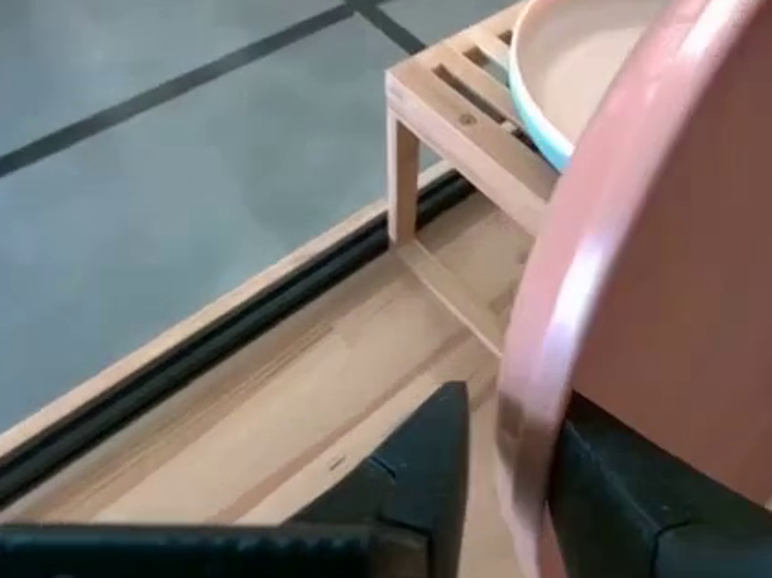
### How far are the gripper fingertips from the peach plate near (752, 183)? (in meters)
0.090 metres

